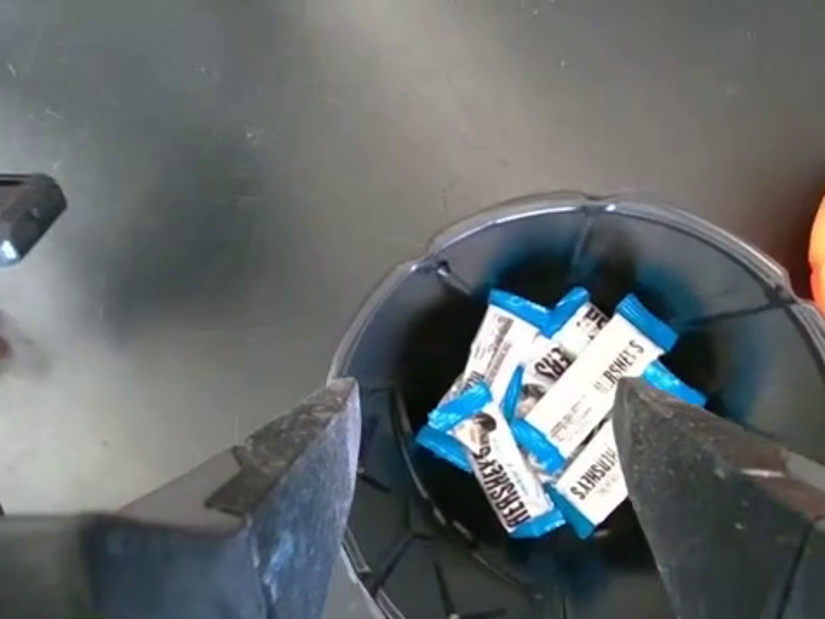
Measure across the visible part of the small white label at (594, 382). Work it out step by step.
True size: about 6.9 cm
Edge pixels: (547, 437), (639, 333)
Apparent size = sqrt((639 - 547)^2 + (437 - 333)^2) = 139 px
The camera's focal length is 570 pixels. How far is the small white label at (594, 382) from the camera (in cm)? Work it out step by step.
Distance from the camera = focal length * true size / apparent size = 570 * 6.9 / 139 = 28.3 cm
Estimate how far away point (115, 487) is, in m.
0.36
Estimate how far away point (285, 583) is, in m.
0.07
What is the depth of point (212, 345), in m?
0.35
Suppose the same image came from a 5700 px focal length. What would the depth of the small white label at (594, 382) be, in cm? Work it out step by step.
Distance from the camera = focal length * true size / apparent size = 5700 * 6.9 / 139 = 282.9 cm
